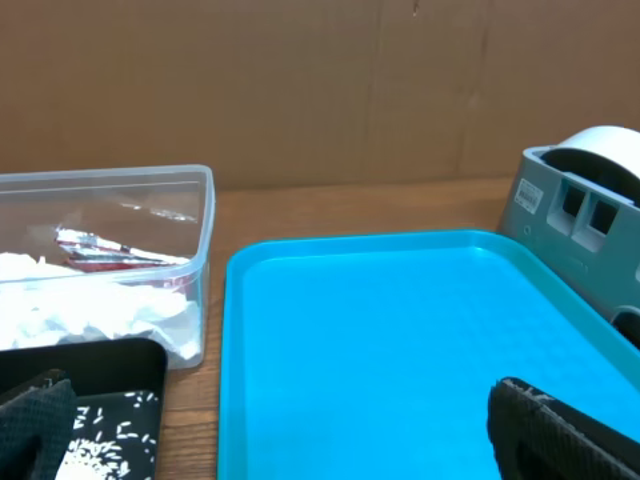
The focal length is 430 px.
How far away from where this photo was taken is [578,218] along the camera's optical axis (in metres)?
0.399

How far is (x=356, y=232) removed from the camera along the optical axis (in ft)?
1.690

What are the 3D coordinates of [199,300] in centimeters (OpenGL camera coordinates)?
(-8.2, -4.1, -28.7)

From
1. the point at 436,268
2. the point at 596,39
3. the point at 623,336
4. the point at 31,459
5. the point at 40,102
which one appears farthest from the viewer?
the point at 596,39

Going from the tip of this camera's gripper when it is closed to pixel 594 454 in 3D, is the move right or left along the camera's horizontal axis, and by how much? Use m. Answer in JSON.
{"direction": "right", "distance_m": 0.050}

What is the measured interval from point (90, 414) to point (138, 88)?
16.19 inches

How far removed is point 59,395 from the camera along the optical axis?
85 millimetres

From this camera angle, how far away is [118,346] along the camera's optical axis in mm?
273

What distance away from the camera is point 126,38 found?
0.504 metres

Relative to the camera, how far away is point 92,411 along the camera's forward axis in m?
0.278

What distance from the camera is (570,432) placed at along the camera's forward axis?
0.241 feet

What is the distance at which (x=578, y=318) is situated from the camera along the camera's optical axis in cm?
38.1

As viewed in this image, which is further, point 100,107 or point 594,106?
point 594,106

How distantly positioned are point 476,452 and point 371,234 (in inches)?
11.05

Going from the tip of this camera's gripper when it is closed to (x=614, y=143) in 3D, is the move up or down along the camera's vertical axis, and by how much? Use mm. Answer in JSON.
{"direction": "up", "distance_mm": 117}

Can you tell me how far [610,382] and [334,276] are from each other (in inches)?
9.06

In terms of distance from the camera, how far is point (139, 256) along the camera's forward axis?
38.2 centimetres

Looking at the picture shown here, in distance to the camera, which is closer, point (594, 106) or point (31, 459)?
point (31, 459)

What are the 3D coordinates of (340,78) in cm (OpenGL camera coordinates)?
(2.6, 21.0, -56.4)

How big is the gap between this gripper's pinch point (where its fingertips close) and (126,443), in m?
0.220

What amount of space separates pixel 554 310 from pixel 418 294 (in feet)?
0.382

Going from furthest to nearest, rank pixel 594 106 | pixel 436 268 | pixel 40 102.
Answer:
pixel 594 106, pixel 40 102, pixel 436 268

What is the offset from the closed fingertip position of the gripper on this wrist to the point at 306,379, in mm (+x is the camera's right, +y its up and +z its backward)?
(-2, -67, -219)

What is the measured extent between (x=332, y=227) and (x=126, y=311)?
0.299 meters

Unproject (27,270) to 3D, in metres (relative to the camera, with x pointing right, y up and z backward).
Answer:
(-0.266, -0.027, -0.371)

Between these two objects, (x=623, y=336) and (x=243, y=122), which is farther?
(x=243, y=122)

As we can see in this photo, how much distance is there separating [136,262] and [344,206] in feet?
0.939
